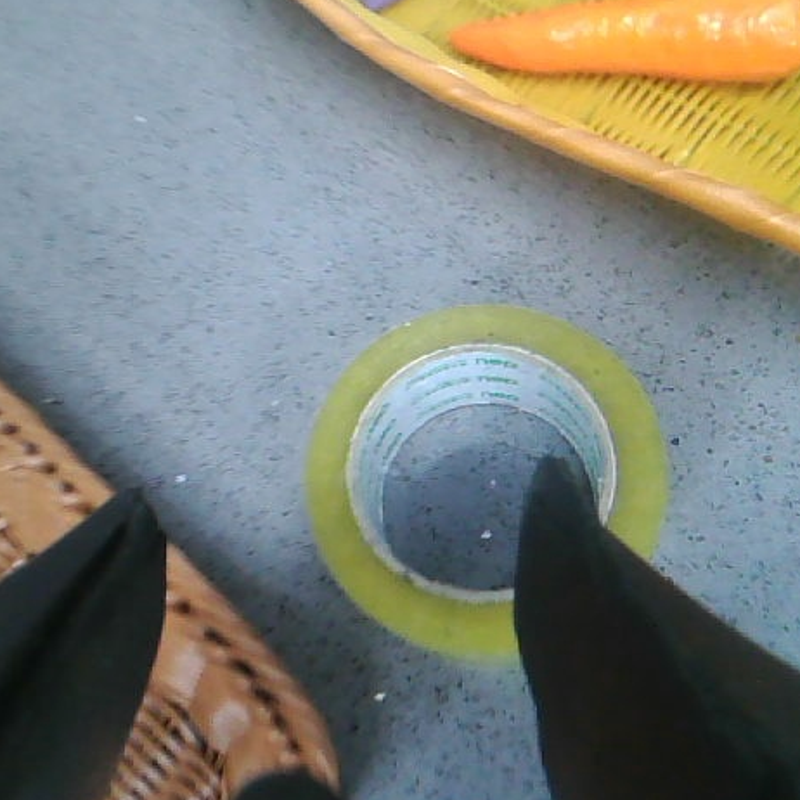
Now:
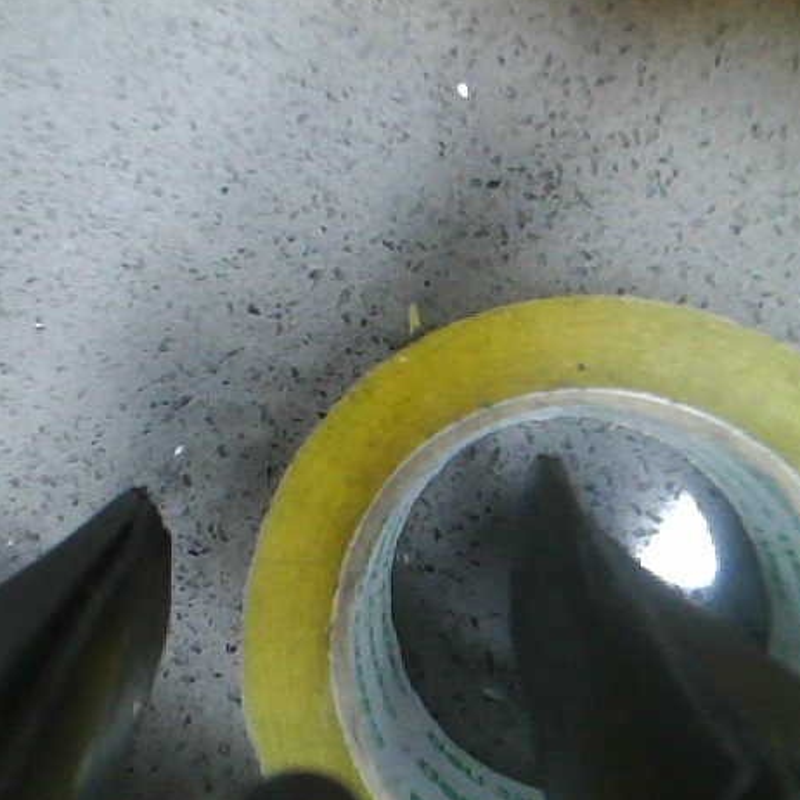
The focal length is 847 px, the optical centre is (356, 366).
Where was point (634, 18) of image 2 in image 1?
[560, 211]
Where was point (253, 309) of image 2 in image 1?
[331, 332]
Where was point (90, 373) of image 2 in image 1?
[233, 357]
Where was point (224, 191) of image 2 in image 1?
[326, 271]
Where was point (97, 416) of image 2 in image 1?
[232, 380]
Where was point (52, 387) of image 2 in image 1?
[210, 362]
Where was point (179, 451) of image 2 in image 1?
[275, 403]
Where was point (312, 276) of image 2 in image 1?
[368, 319]
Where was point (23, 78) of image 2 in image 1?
[227, 205]
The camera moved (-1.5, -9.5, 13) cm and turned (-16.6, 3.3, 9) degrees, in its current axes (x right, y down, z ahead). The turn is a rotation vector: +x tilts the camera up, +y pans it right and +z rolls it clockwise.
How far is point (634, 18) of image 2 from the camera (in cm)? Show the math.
In image 1: (560, 211)
Lens distortion: small
Without the rotation = (560, 211) rotated by (16.6, -3.3, -9) degrees = (478, -91)
Parallax in x = 478 − 634 = -156 px
Pixels from centre = 478 − 356 = 122 px
Depth = (focal length × move right − pixels from centre × move ahead) ÷ parallax = (847 × (-1.5) − 122 × 13) ÷ (-156) = (-1270.5 − 1586) ÷ (-156) = -2856.5 ÷ (-156) = 18.3 cm
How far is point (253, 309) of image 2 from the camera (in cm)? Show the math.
In image 1: (331, 332)
Lens distortion: small
Without the rotation = (331, 332) rotated by (16.6, -3.3, -9) degrees = (254, 85)
Parallax in y = 85 − 309 = -224 px
Pixels from centre = 85 − 366 = -281 px
Depth = (focal length × move down − pixels from centre × move ahead) ÷ parallax = (847 × (-9.5) − (-281) × 13) ÷ (-224) = (-8046.5 − (-3653)) ÷ (-224) = -4393.5 ÷ (-224) = 19.6 cm
